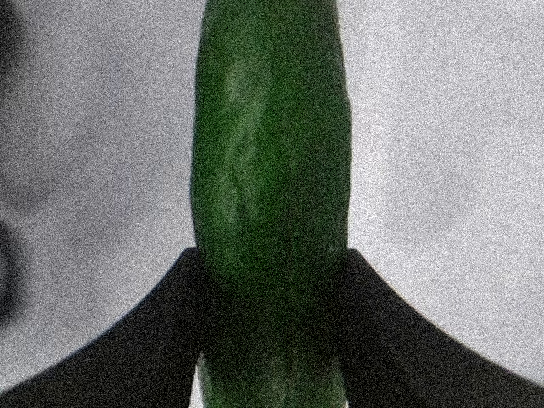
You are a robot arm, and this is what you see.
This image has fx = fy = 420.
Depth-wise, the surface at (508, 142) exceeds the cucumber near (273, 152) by 7 inches.
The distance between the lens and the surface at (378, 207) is 10 inches.
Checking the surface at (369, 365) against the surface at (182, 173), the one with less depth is the surface at (369, 365).
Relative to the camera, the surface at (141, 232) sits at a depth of 11 inches.
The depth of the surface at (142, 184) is 11 inches.
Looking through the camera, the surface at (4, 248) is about 11 inches away.
